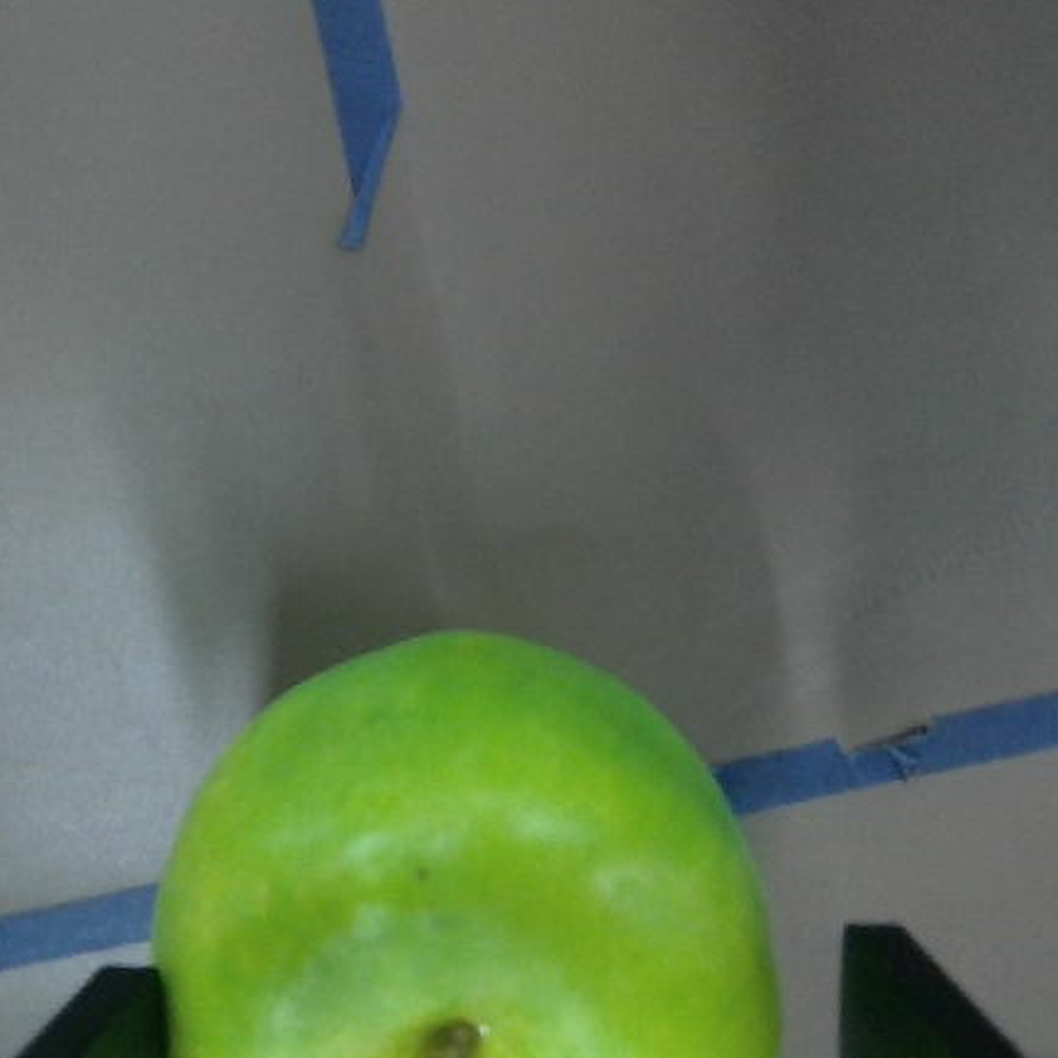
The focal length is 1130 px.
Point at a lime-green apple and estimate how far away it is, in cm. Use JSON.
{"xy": [461, 900], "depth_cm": 11.9}
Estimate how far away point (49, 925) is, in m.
0.192
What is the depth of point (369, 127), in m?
0.168
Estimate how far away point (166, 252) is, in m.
0.171
